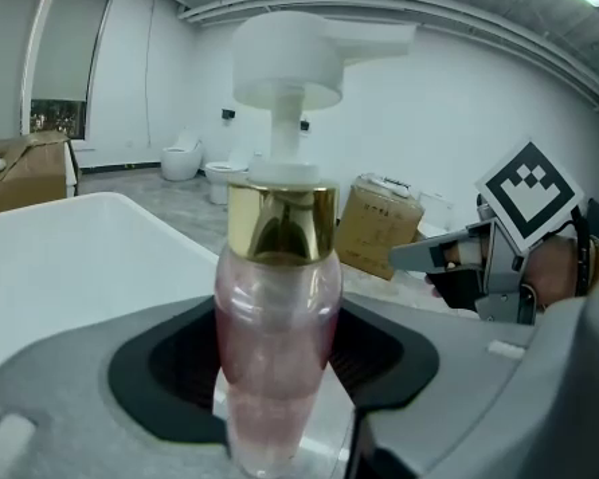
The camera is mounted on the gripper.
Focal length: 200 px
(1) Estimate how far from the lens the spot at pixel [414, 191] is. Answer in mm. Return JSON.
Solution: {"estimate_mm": 2147}
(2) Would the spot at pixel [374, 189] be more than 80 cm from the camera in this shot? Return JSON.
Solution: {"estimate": true}
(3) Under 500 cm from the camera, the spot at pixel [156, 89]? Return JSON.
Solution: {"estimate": true}
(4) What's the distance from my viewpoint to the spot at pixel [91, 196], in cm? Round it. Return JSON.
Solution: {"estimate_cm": 50}
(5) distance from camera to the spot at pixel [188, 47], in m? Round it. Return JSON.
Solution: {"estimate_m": 2.10}
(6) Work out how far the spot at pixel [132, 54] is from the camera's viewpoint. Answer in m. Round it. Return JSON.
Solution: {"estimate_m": 1.48}
